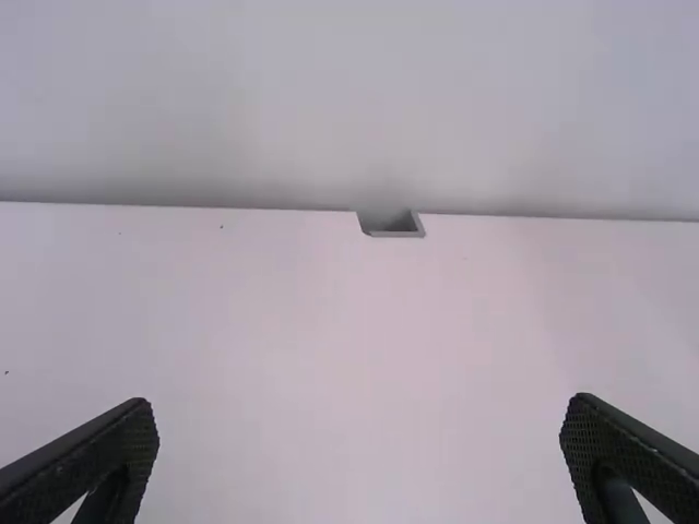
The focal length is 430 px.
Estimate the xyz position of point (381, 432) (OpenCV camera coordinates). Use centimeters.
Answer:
(1.5, 11.1, 28.4)

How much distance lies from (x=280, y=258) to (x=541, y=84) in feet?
0.884

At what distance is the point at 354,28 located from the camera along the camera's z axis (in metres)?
0.289

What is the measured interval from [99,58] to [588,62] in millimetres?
373

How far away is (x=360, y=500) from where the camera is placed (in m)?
0.255

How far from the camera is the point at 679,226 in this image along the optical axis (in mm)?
600

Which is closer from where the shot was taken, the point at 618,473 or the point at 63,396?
the point at 618,473

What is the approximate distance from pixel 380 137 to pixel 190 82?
15.7 centimetres

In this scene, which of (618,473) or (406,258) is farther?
(406,258)

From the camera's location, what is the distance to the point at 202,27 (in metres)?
0.264

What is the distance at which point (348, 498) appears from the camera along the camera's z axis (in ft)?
0.834

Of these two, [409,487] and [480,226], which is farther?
[480,226]

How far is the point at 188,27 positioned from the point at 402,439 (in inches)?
11.74

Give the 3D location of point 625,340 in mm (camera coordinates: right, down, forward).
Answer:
(263, 73, 418)

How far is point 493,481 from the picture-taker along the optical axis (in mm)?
288

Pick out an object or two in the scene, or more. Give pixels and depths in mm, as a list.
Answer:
- back wall (350, 98): 332 mm

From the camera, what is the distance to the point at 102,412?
0.788 feet

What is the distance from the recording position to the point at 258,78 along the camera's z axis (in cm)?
30.0
